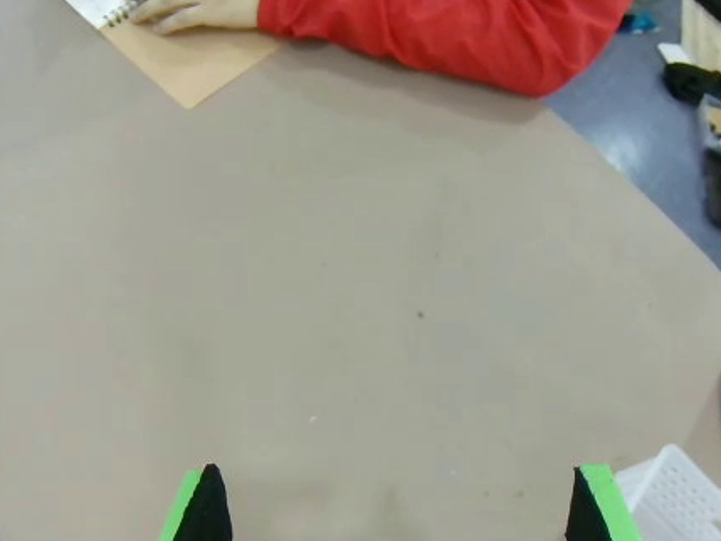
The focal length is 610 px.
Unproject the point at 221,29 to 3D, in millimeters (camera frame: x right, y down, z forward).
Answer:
(-133, -226, 532)

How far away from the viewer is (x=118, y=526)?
1.197ft

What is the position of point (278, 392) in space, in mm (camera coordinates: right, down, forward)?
(-58, 85, 418)

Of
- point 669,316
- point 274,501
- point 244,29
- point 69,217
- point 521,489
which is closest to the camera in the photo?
point 274,501

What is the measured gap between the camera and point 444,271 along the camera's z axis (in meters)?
0.473

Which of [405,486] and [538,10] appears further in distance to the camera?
[538,10]

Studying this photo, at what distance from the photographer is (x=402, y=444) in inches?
16.40

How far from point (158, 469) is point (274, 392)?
0.098 metres

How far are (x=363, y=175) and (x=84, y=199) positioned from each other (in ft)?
0.745

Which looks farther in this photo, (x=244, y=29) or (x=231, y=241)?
(x=244, y=29)

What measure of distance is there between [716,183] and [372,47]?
1652 millimetres

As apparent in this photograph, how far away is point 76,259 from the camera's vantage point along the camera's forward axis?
43.1 centimetres

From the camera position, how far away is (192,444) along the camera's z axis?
0.395 m

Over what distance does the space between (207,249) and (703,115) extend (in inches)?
75.19

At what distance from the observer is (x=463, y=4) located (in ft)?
1.623

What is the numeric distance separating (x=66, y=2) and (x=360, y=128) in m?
0.333

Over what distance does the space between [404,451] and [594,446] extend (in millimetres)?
153

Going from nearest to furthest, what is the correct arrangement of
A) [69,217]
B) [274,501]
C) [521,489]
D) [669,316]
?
[274,501] < [521,489] < [69,217] < [669,316]

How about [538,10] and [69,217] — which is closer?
[69,217]

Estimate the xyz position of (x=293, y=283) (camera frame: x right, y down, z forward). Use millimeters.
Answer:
(-50, 9, 450)

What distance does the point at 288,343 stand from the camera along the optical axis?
432 millimetres

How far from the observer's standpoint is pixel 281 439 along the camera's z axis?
0.406 meters

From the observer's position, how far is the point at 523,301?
47.4 centimetres
